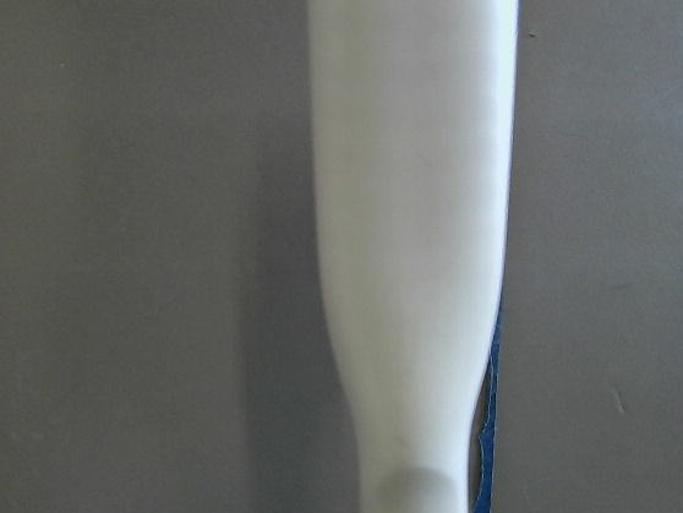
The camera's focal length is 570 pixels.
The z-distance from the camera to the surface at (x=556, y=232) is 30.9 centimeters.
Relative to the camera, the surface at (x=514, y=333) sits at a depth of 31.6 centimeters.
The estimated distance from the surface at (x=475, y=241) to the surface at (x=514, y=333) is 18.8 centimeters.
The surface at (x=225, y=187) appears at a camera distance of 30.2 centimeters.
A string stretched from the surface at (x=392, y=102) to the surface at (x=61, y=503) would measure 31.0 centimeters.
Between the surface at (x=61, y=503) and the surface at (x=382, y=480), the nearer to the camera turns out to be the surface at (x=382, y=480).
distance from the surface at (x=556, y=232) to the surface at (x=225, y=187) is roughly 18.1 centimeters
